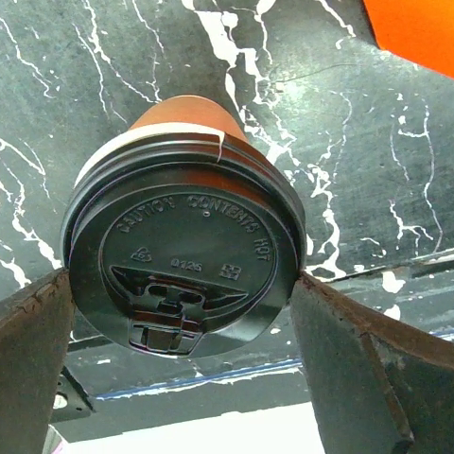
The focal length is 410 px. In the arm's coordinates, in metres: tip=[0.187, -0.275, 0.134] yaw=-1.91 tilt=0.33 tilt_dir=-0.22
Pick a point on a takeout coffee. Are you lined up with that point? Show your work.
Takeout coffee: pixel (183, 255)
Spot straight below the gripper: (181, 279)
Error right in the picture ≈ 0.001 m
Error up in the picture ≈ 0.016 m
Picture right, in the arm's axes = (cos(yaw), sin(yaw)) = (cos(-1.91), sin(-1.91)) = (-0.333, -0.943)
Picture up, in the arm's axes = (-sin(yaw), cos(yaw)) = (0.943, -0.333)
Move = error right × picture right + error up × picture up = 0.001 × (-0.333, -0.943) + 0.016 × (0.943, -0.333) = (0.015, -0.006) m
Target = tip + move = (0.187, -0.275) + (0.015, -0.006) = (0.202, -0.281) m
Length of the move = √(0.015² + (-0.006)²) = 0.016 m
Lined up (within 0.02 m)? 0.016 < 0.02, so yes
